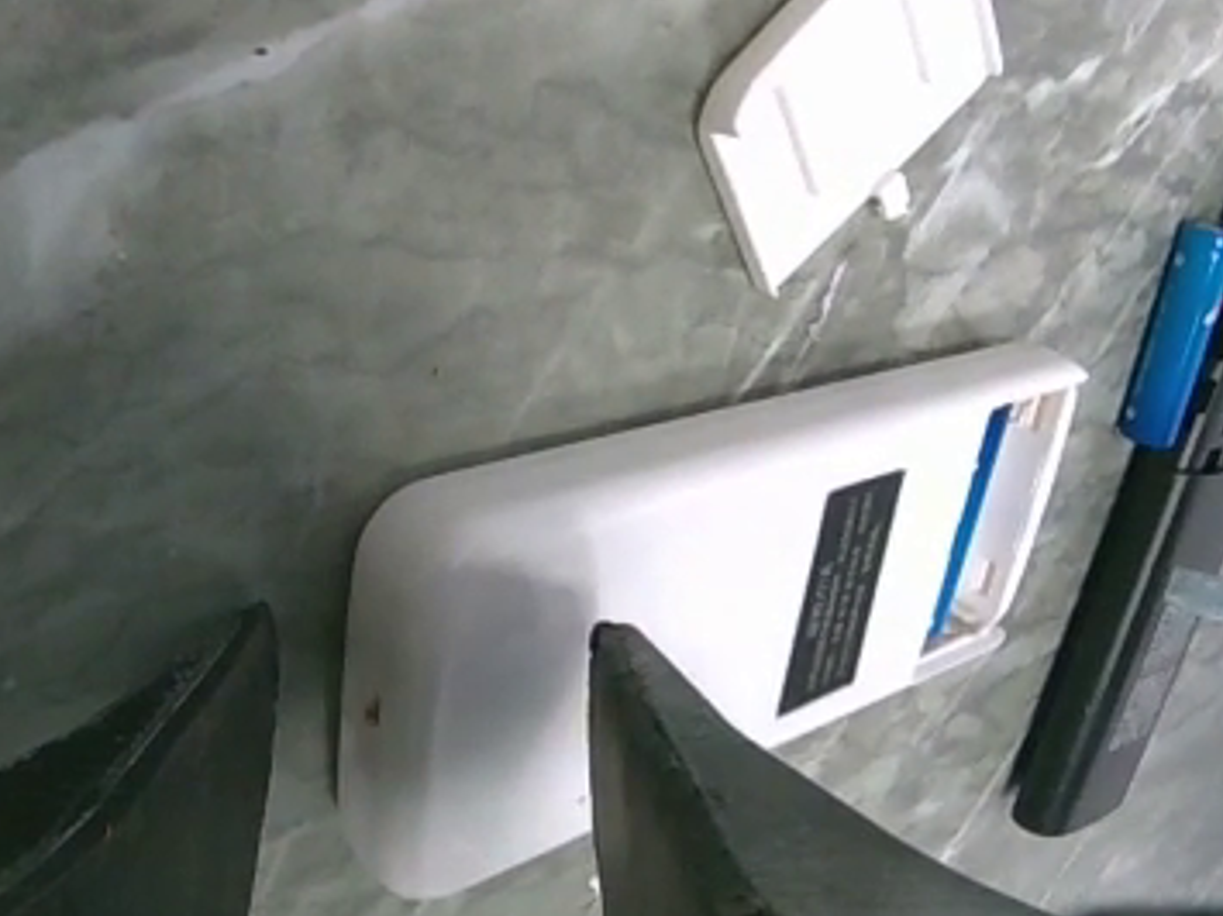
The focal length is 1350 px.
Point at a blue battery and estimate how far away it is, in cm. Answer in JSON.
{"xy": [1204, 253], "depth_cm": 24.3}
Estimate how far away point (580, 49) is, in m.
0.15
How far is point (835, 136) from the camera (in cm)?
17.2
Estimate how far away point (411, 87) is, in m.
0.14
